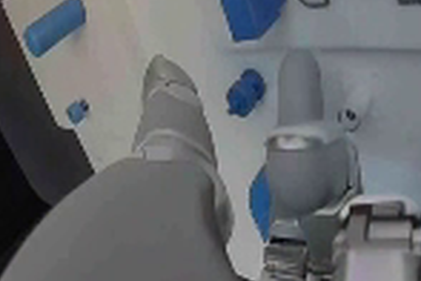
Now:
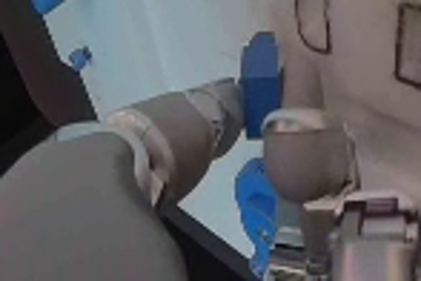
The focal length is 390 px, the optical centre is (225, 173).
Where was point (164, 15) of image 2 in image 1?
[158, 35]
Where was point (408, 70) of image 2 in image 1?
out of view
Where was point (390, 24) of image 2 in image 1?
out of view
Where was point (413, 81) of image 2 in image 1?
out of view
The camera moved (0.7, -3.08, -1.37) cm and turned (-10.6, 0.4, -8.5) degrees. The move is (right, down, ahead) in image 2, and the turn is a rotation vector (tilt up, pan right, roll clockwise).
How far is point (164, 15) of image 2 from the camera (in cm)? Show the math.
In image 1: (158, 35)
Lens distortion: too large to triangulate
Depth by eye ≈ 19.2 cm
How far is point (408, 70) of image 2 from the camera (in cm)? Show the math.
In image 1: out of view, so can't triangulate
Depth by eye ≈ 11.4 cm
